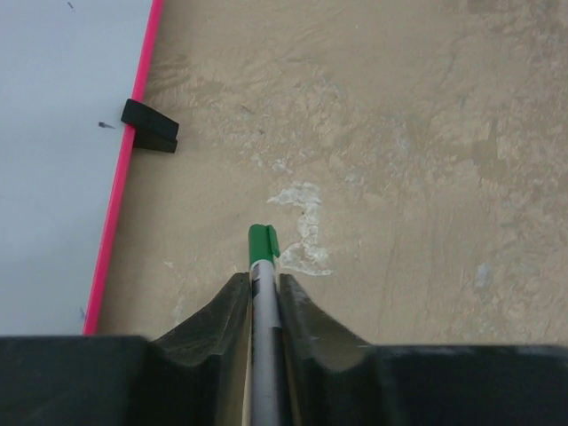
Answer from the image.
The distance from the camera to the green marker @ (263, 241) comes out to 0.173 m.
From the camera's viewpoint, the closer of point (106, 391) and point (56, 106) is point (106, 391).
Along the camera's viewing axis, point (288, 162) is 0.244 m out.
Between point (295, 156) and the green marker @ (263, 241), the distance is 0.088 m.
